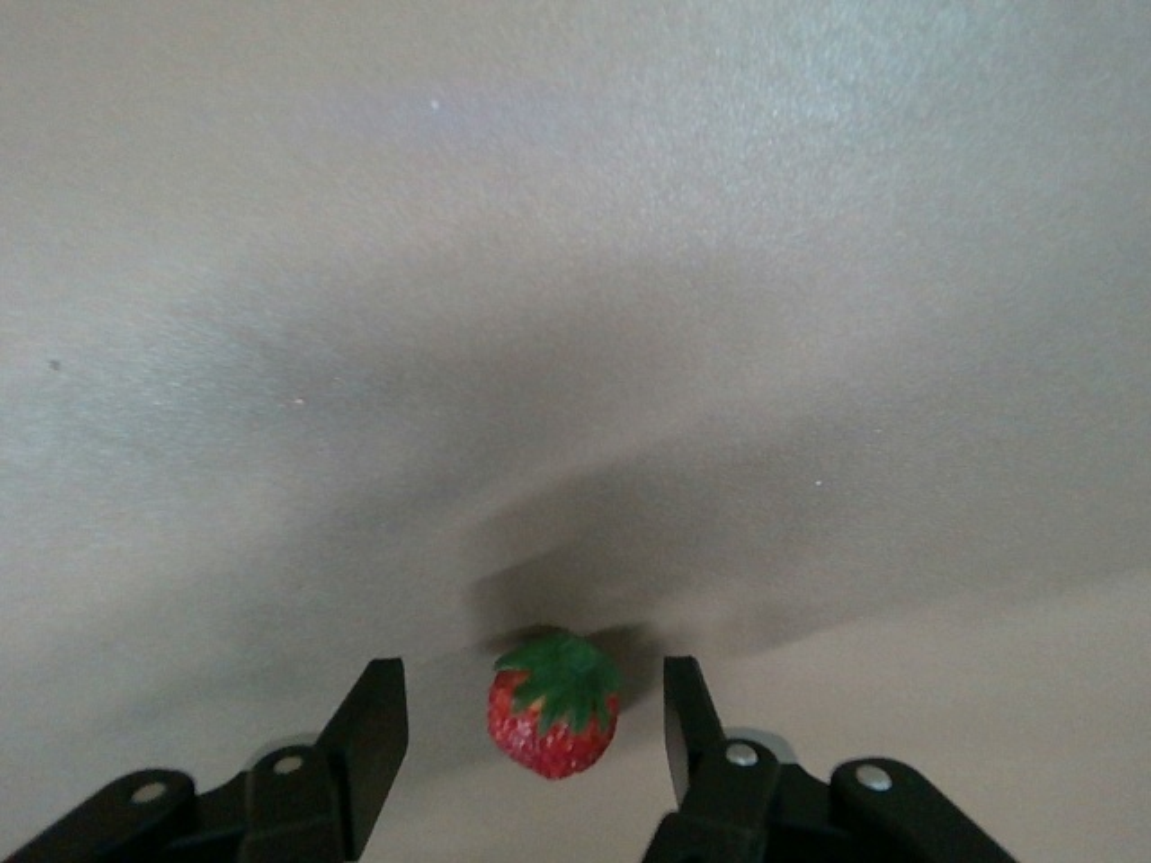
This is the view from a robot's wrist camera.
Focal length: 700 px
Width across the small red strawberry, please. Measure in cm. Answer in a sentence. I'd put it at 3.0 cm.
